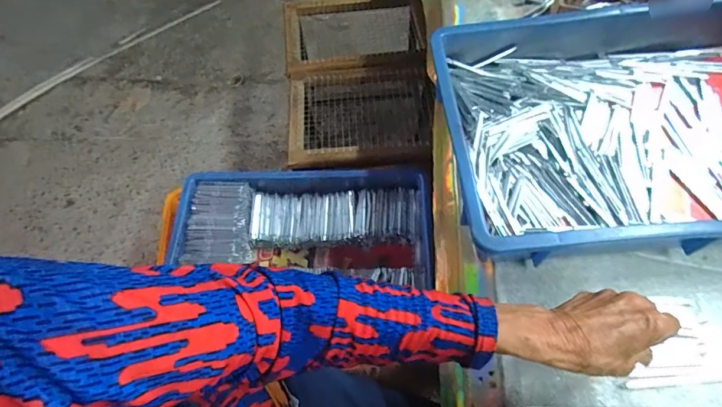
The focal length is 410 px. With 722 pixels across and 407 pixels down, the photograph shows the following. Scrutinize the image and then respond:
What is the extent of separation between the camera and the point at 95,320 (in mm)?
179

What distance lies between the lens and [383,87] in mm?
884

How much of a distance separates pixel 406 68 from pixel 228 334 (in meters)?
0.776

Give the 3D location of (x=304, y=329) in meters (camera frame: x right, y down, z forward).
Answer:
(-0.038, 0.086, 0.280)

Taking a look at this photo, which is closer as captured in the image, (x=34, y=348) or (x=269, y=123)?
(x=34, y=348)

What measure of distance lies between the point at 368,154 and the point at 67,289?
25.49 inches

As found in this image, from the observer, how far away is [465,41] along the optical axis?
0.508 meters

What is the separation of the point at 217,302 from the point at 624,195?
0.421 metres

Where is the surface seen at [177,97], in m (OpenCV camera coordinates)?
(-0.596, -0.345, 1.343)

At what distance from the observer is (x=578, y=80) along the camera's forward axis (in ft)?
1.682

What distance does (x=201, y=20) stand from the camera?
5.190 feet

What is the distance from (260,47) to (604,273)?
133.3 centimetres

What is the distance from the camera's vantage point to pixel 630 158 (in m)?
0.466

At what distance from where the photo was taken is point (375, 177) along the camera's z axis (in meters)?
0.744

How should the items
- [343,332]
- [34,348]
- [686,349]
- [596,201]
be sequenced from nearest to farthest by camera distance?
[34,348], [343,332], [686,349], [596,201]

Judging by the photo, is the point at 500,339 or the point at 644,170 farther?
the point at 644,170

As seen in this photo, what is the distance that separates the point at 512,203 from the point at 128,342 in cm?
37.5

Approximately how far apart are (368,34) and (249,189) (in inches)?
39.80

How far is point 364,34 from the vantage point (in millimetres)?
1541

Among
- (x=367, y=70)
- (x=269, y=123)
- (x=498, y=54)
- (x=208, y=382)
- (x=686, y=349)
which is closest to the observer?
(x=208, y=382)

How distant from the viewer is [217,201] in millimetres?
732

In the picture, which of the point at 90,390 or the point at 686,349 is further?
the point at 686,349

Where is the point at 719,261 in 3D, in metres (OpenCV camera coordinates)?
(0.366, 0.059, 0.423)
